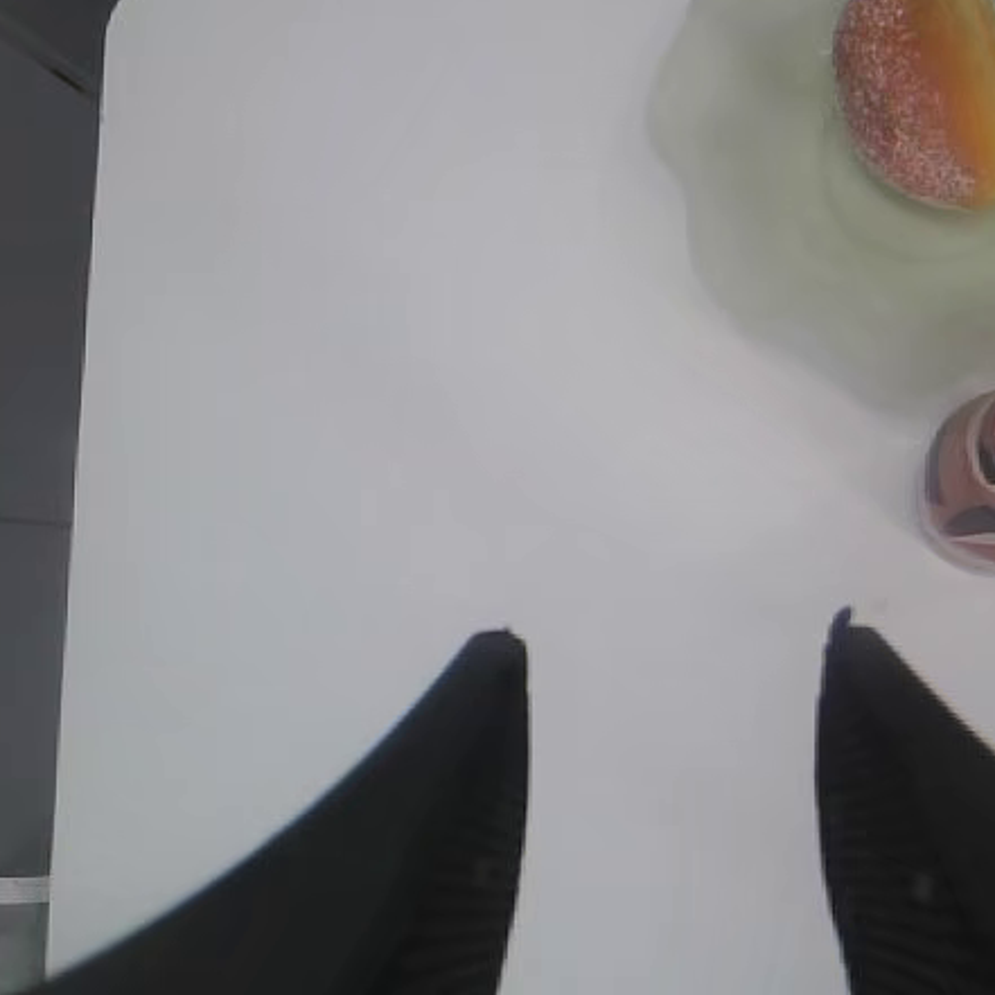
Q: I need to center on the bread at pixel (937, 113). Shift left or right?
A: Right
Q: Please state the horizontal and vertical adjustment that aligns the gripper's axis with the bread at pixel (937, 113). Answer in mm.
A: Right 98 mm, then up 31 mm
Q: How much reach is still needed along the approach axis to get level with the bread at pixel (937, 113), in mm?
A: 313 mm
